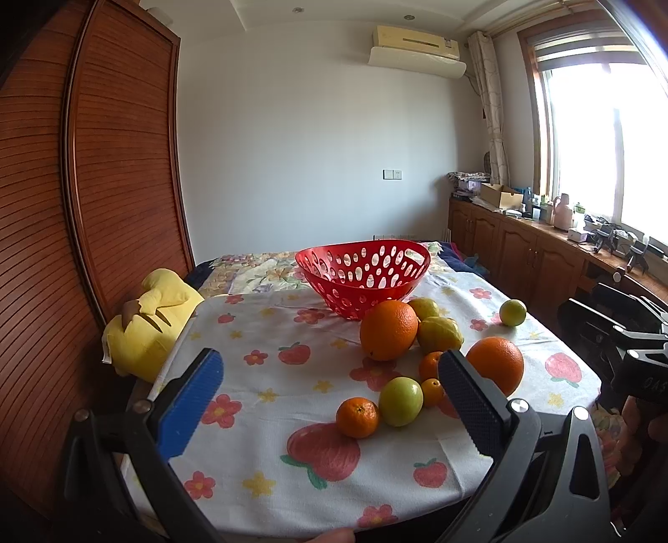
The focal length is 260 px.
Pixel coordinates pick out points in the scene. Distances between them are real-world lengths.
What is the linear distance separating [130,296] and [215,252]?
1.576 m

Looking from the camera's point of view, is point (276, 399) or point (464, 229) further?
point (464, 229)

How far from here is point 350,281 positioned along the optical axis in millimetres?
556

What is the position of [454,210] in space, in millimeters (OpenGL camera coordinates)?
(1120, 615, -2127)

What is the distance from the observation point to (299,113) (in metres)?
1.776

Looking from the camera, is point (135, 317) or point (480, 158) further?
point (480, 158)

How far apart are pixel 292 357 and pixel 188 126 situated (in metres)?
2.283

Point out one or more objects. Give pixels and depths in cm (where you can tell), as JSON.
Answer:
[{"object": "cloth-covered table", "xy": [272, 480], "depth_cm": 18.5}, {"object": "yellow plush toy", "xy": [146, 322], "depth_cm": 51.2}, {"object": "lime", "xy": [512, 312], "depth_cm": 36.9}, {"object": "red perforated basket", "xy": [362, 276], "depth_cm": 55.8}, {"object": "green apple", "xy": [401, 401], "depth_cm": 23.1}, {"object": "slatted wooden wardrobe", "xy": [105, 188]}]

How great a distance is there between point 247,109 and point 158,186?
50.05 inches

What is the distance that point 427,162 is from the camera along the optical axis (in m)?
2.024

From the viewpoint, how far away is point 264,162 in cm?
193.0

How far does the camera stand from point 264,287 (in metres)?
1.151

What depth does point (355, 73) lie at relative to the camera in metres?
1.649

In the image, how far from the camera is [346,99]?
69.04 inches

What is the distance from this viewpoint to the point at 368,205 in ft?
7.115

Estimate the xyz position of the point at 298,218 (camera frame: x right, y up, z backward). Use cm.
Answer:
(-29.5, 50.7, -216.6)

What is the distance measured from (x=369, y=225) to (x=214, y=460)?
86.56 inches
